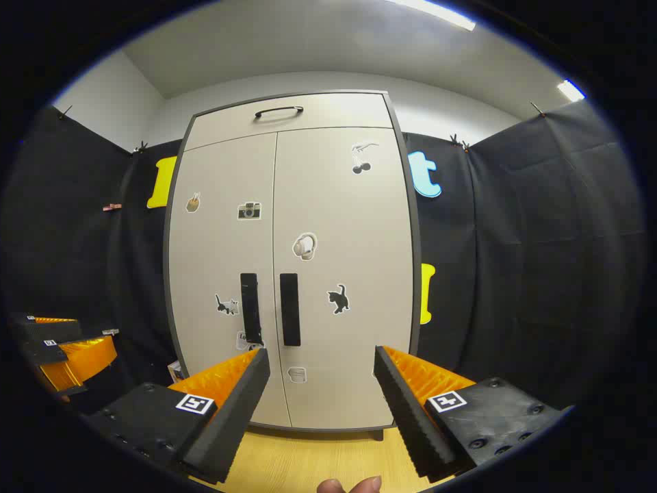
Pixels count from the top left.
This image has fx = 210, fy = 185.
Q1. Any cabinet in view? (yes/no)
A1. yes

